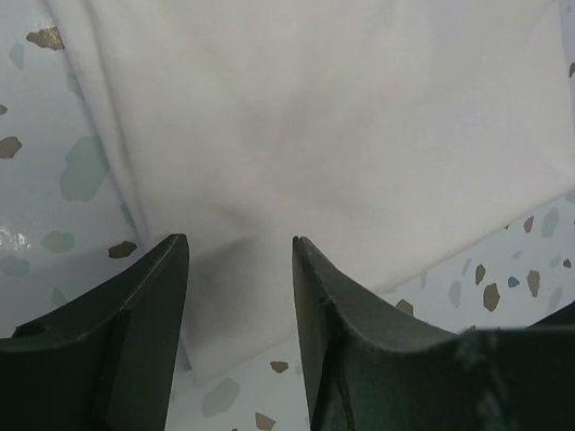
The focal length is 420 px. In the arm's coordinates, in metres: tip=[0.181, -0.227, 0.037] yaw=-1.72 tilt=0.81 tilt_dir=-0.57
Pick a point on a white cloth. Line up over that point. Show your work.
White cloth: pixel (337, 79)
Spot straight below the gripper: (214, 226)
Gap right in the image ≈ 0.058 m
Gap up in the image ≈ 0.062 m
Image right, in the arm's axes = (cos(yaw), sin(yaw)) = (cos(-1.72), sin(-1.72)) = (-0.149, -0.989)
Image up, in the arm's axes = (-sin(yaw), cos(yaw)) = (0.989, -0.149)
Move = gap right * image right + gap up * image up = 0.058 * (-0.149, -0.989) + 0.062 * (0.989, -0.149) = (0.053, -0.067) m
Goal = tip + move = (0.181, -0.227) + (0.053, -0.067) = (0.234, -0.294) m
Length of the move = sqrt(0.053^2 + (-0.067)^2) = 0.085 m
Lined up before moving (within 0.02 m)? 0.085 >= 0.02, so no
